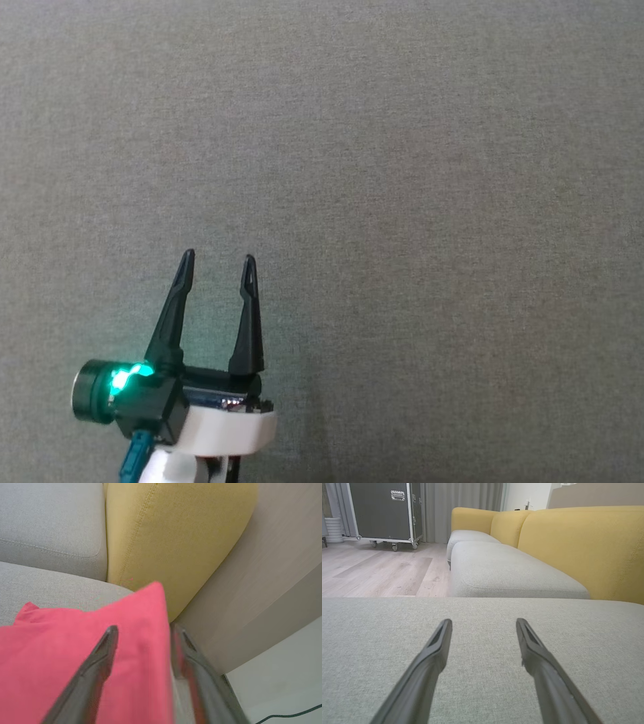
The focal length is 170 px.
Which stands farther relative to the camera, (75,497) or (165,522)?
(75,497)

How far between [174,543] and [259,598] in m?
0.248

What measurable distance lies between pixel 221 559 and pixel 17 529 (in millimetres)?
552

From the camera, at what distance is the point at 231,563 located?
0.510 meters

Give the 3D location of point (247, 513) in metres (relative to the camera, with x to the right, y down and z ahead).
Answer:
(0.212, -0.220, 0.438)

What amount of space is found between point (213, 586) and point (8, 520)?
23.88 inches

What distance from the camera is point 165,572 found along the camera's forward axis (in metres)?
0.481

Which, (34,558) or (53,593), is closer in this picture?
(53,593)

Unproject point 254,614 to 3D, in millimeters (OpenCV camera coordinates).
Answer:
(229, 28, 428)

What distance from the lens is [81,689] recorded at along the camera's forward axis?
60 mm

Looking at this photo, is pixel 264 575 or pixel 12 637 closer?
pixel 12 637

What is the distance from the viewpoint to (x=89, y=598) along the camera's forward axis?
0.314 m

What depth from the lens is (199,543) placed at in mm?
445

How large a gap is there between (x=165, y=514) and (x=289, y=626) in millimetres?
423

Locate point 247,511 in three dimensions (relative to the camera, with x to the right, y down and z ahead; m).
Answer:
(0.210, -0.223, 0.435)

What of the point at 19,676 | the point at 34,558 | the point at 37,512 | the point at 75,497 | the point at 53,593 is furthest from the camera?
the point at 75,497

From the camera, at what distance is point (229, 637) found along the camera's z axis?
0.478 metres

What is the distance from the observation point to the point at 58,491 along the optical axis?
654 mm

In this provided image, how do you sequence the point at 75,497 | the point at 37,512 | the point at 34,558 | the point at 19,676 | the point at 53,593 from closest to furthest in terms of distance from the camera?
the point at 19,676 < the point at 53,593 < the point at 34,558 < the point at 37,512 < the point at 75,497

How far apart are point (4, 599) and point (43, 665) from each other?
0.500 ft

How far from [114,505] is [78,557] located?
25.4cm

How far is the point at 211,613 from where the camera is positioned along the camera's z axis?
543 mm

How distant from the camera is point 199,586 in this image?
0.559 meters
